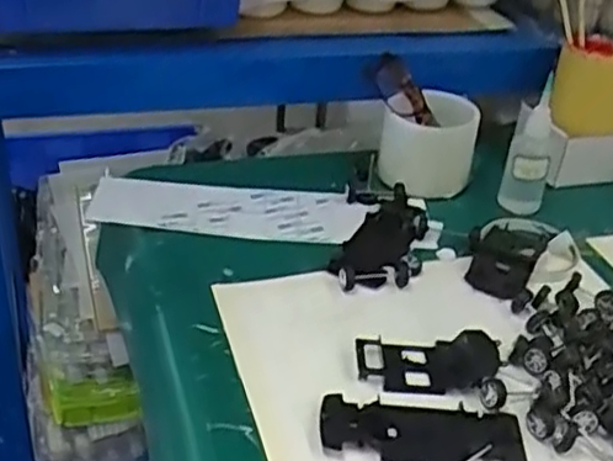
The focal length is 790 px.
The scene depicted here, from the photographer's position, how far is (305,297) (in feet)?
1.969

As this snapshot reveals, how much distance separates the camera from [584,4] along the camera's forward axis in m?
0.798

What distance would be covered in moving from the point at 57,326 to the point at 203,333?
0.362 meters

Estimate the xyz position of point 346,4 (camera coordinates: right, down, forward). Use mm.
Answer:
(41, -232, 822)

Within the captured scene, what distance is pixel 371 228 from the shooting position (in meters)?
0.683

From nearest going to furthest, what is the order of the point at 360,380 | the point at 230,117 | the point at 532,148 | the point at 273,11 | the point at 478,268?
the point at 360,380, the point at 478,268, the point at 532,148, the point at 273,11, the point at 230,117

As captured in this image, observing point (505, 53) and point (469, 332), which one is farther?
point (505, 53)

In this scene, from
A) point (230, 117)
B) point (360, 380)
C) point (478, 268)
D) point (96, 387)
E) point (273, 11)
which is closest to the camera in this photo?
point (360, 380)

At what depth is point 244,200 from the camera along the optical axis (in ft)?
2.322

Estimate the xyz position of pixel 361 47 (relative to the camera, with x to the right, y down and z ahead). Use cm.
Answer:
(5.4, -17.9, 78.1)

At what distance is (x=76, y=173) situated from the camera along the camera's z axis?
3.560 ft

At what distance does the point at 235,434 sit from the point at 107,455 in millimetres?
544

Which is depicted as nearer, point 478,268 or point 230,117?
point 478,268

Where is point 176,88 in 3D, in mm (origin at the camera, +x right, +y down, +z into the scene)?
(-124, -135, 758)

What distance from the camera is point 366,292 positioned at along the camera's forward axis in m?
0.611

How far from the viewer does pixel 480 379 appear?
0.526 metres

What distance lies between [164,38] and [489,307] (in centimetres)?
37.2

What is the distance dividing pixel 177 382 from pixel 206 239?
15.9cm

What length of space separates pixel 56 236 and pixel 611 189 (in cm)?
69.1

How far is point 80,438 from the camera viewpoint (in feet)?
3.096

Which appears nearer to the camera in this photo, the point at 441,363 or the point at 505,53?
the point at 441,363

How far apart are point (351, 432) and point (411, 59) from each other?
0.430 meters

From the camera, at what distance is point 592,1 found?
32.38 inches
